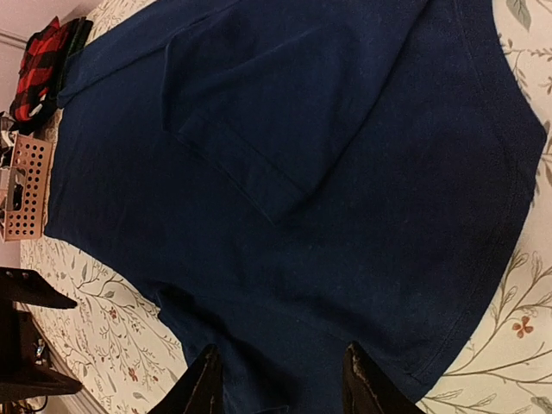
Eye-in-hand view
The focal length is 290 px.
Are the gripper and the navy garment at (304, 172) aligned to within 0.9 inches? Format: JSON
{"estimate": false}

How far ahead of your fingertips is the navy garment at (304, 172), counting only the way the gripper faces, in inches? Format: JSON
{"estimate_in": 3.7}

